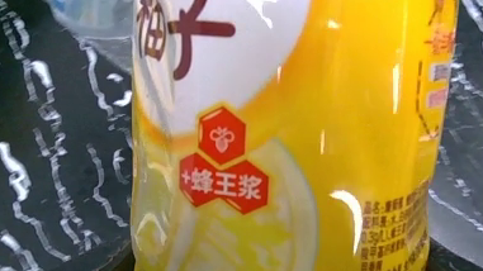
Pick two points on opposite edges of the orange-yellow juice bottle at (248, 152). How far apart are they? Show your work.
Actual size ≈ 5.0 cm
Endpoints: (136, 150), (435, 157)
Apparent size = √((435 − 136)² + (157 − 150)²) = 299 px
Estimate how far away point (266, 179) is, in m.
0.072
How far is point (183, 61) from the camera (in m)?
0.073
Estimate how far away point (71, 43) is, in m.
0.409
